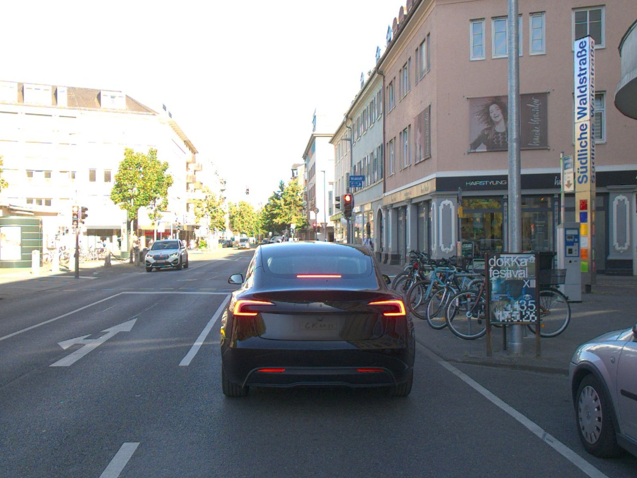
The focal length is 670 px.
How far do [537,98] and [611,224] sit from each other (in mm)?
5438

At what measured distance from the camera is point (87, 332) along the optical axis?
1100 cm

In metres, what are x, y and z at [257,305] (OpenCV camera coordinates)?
(-0.52, 0.55, 5.75)

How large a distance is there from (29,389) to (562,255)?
11.8 metres

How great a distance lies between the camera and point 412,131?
3225 centimetres

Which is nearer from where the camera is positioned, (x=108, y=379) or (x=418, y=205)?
(x=108, y=379)

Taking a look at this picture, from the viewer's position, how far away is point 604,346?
4.86m

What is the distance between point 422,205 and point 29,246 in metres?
21.3

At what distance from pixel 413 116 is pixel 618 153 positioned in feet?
31.9

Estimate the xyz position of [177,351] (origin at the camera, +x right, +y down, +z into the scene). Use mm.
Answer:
(-1924, 1470, 9083)

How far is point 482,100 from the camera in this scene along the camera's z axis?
27.1 metres

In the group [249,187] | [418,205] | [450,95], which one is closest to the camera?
[450,95]

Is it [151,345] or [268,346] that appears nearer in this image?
[268,346]

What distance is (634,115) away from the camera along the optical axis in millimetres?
13331

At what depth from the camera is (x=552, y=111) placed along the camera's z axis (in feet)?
86.5

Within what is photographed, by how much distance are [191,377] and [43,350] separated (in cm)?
299

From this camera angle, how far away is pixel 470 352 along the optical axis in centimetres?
874

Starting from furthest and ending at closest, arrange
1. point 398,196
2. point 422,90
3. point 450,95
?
1. point 398,196
2. point 422,90
3. point 450,95

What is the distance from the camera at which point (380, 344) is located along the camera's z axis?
5813mm

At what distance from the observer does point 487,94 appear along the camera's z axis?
88.8ft

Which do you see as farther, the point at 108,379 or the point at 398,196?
the point at 398,196

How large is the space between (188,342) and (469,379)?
171 inches

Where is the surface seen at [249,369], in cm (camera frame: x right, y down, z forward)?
(-59, 105, 563)
